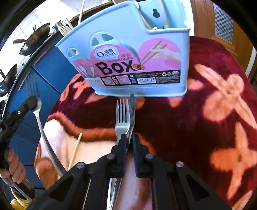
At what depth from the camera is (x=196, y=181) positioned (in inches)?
1.77

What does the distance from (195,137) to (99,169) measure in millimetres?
111

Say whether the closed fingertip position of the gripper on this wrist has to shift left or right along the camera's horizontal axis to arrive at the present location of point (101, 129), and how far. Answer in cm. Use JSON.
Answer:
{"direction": "left", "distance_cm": 4.5}

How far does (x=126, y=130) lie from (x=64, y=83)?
25.39 inches

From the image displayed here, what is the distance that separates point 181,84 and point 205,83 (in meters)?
0.065

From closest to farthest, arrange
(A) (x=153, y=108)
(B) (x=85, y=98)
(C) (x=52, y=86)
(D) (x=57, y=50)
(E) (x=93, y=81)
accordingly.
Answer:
(A) (x=153, y=108) < (E) (x=93, y=81) < (B) (x=85, y=98) < (D) (x=57, y=50) < (C) (x=52, y=86)

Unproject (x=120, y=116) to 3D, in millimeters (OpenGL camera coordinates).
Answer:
(-13, -6, -146)

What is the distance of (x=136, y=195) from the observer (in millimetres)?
86

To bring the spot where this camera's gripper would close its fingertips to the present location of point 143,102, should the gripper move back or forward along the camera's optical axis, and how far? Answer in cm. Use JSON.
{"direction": "forward", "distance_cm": 2.5}

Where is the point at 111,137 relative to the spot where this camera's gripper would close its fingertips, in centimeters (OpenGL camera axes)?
(-2.5, 0.1, -0.7)

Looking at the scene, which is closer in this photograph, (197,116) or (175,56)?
(175,56)

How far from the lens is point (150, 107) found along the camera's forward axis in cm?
14.5

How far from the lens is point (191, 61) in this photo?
0.167m

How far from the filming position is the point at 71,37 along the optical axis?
0.273 ft

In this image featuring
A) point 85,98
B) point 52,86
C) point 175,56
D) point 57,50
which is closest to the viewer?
point 175,56

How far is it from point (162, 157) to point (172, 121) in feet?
0.163

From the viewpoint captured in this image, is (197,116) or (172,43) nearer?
(172,43)

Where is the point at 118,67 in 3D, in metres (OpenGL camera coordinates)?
(-0.013, 0.059, -0.120)

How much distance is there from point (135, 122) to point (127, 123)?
11mm

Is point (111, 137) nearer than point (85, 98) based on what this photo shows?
Yes

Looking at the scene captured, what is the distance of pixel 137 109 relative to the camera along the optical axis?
0.150 m

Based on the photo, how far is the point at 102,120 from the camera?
159 mm

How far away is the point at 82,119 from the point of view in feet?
0.579

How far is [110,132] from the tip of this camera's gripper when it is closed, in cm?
3.0

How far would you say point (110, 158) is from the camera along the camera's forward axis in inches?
2.99

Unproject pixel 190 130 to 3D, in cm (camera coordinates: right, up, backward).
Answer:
(7.9, -2.3, -10.7)

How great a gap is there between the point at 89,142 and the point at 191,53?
296 mm
